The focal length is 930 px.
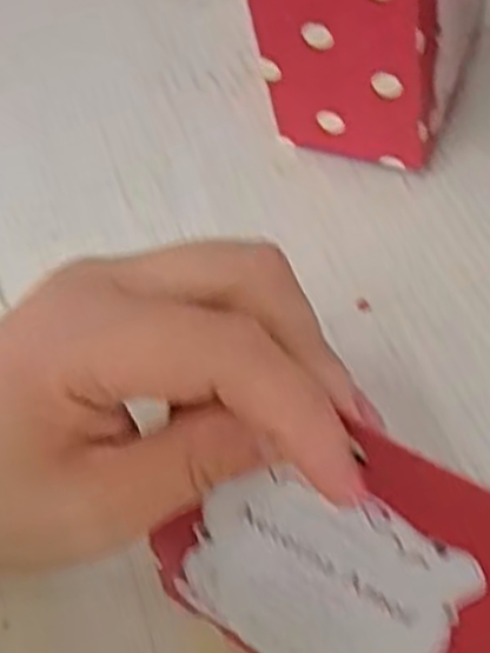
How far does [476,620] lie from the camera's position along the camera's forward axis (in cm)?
21.4

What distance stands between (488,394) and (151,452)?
0.16 m

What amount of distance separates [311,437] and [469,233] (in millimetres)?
186

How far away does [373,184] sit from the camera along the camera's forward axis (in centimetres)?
37.0

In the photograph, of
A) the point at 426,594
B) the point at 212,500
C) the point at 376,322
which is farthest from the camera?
the point at 376,322

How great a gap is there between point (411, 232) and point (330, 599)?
0.534 ft

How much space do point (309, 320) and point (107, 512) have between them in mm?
62

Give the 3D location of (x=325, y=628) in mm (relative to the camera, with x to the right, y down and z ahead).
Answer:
(21, 77, 248)

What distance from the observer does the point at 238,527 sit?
0.24 meters

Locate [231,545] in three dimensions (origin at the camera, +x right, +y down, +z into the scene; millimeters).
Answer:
(-4, 57, 251)

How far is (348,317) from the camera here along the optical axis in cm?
34.6

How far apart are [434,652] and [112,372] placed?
0.10m

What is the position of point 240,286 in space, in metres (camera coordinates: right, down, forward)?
(-0.001, -0.009, 0.205)

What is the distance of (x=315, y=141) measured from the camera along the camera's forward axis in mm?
376

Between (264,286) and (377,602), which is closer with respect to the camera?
(264,286)

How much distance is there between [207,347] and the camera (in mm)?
191

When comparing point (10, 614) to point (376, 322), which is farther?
point (376, 322)

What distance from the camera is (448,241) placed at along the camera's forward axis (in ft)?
1.17

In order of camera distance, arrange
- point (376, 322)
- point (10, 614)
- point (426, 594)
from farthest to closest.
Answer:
point (376, 322) > point (10, 614) > point (426, 594)

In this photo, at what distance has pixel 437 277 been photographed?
1.142 ft

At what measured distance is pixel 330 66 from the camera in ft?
1.09

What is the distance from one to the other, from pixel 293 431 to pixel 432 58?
184 millimetres

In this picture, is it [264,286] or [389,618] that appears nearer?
[264,286]
